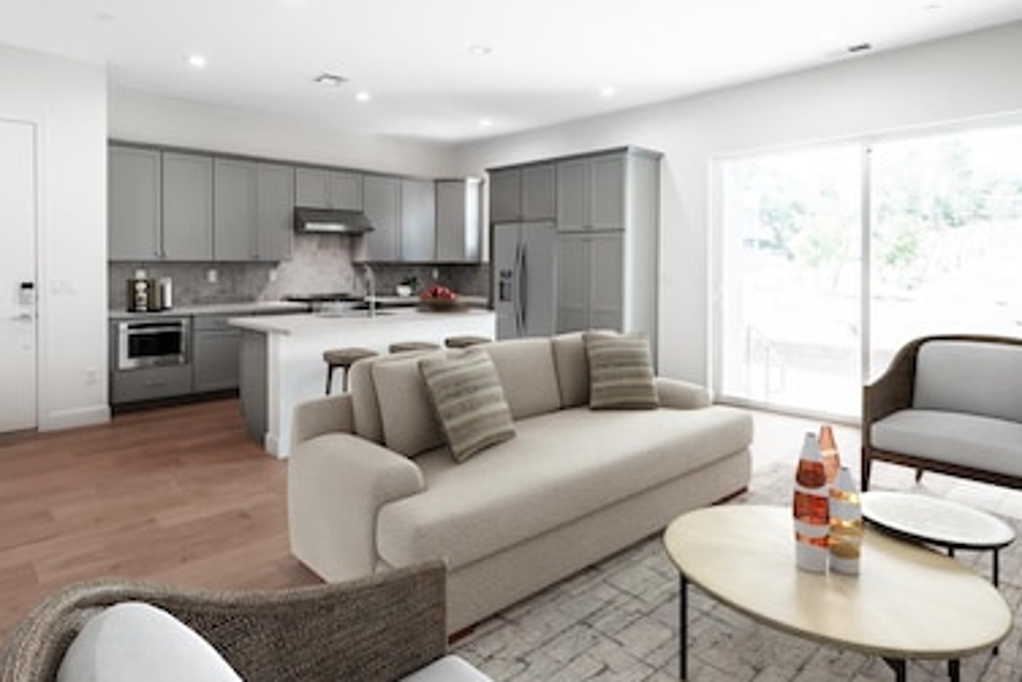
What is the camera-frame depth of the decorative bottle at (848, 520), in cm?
192.5
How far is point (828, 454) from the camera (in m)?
2.119
